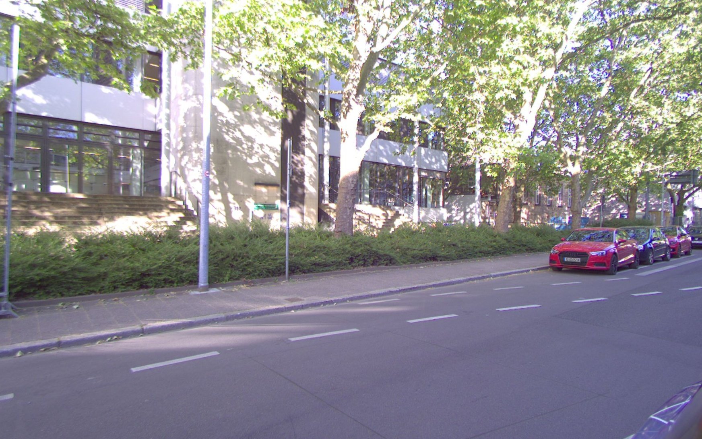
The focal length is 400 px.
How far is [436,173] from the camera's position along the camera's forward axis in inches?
1344

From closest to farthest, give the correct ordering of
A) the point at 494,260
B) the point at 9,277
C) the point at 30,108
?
the point at 9,277
the point at 494,260
the point at 30,108

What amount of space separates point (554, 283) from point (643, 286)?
1.99 m

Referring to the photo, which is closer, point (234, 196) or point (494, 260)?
point (494, 260)

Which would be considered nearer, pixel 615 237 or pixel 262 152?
pixel 615 237

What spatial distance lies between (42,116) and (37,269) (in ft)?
45.7

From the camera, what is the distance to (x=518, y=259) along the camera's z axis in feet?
49.5

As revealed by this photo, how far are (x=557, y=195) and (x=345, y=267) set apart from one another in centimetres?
5392

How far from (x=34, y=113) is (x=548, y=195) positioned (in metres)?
54.6

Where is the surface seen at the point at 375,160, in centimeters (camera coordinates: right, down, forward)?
(182, -416, 2951)

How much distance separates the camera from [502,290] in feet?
29.8

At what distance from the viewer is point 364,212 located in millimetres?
21682

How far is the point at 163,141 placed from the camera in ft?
52.4

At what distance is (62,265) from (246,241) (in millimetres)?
3919

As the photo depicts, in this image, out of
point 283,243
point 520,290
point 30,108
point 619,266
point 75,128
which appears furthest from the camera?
point 75,128

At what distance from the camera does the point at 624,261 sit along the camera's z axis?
41.8ft

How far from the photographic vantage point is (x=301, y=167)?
63.2 feet

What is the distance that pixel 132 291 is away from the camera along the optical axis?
7.21 metres

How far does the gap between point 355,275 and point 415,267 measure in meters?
2.54

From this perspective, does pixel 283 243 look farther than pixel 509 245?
No

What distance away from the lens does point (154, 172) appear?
21.3m

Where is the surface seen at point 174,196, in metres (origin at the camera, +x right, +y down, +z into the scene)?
(-7.19, -0.91, 16.11)

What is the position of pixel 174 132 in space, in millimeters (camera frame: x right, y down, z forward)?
(-7599, -3601, 16991)
